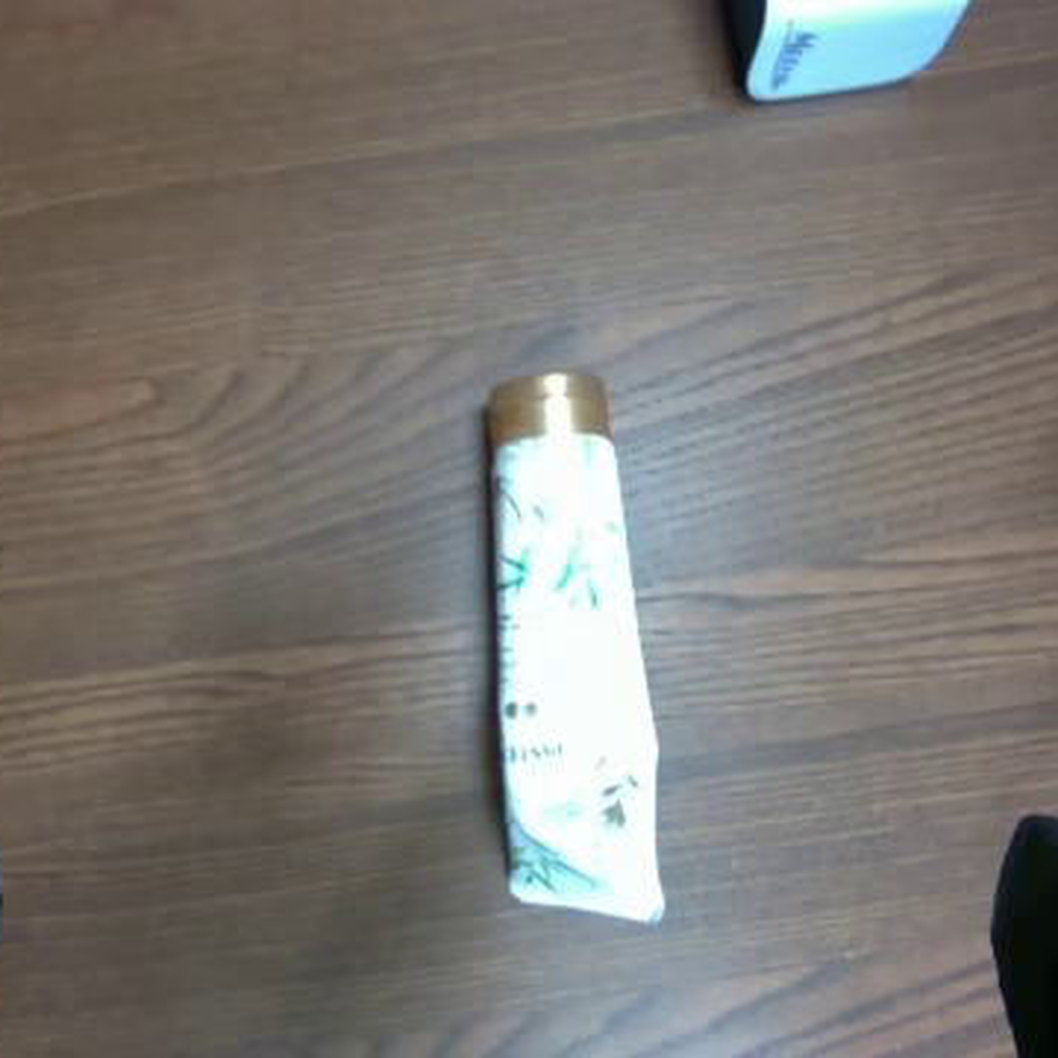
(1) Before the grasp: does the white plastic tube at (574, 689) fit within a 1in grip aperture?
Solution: no
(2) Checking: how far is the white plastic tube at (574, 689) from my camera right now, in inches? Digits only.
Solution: 14.0
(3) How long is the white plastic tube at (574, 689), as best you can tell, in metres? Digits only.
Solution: 0.202
